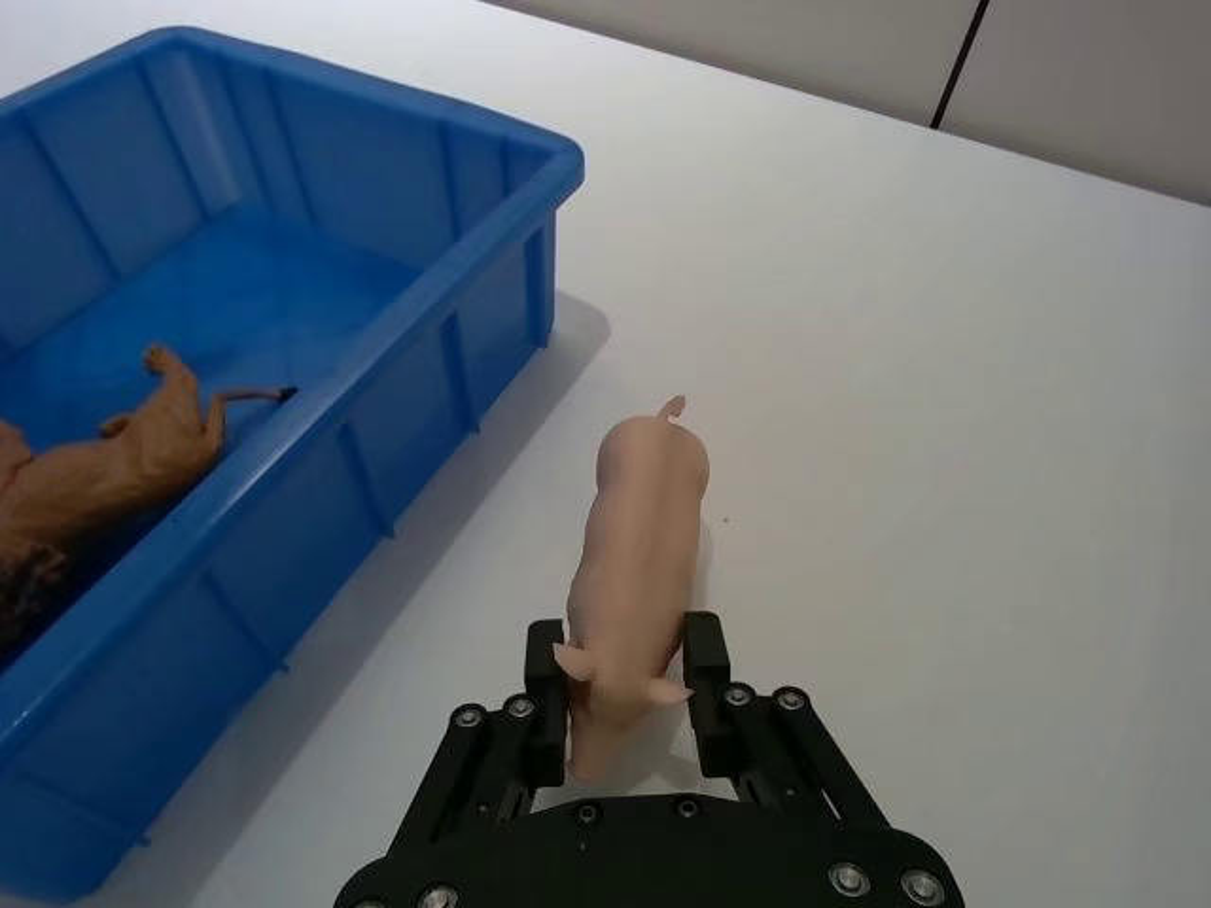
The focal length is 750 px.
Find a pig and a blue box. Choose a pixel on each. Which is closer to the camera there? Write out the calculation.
Pig: pixel (632, 585), depth ~ 16.9 cm
Blue box: pixel (322, 227), depth ~ 30.7 cm
Depths: 16.9 < 30.7
Closer to the camera: pig
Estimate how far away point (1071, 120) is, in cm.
37.8
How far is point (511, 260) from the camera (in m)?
0.228
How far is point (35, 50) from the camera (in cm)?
41.7
